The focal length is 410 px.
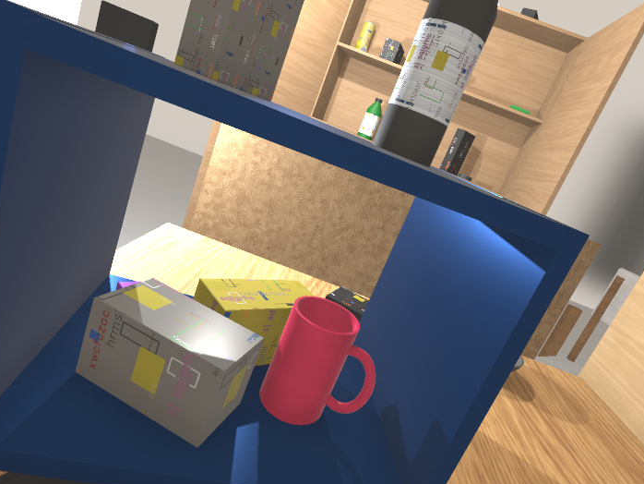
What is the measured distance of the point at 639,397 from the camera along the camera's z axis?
704mm

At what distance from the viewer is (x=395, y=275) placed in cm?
52.9

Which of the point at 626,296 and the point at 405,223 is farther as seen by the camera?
the point at 626,296

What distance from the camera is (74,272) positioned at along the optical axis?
1.298 feet

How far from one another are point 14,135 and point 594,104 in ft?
4.35

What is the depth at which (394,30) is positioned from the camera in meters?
1.74

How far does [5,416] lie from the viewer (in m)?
0.31

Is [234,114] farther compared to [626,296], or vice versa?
[626,296]

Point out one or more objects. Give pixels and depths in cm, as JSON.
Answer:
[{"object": "mug", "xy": [314, 362], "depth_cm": 38.0}, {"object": "box", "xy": [168, 356], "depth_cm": 33.1}]

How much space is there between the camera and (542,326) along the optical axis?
40.53 inches

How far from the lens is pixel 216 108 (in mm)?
228

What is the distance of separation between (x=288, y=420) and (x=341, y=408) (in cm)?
5.2

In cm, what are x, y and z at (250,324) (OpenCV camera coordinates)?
(-7.3, 8.5, 42.8)

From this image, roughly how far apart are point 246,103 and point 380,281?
0.39 metres

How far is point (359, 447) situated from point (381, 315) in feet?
0.57

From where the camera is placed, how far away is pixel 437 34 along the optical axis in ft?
1.12

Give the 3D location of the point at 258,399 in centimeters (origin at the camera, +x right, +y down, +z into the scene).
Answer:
(-6.2, 15.7, 41.5)
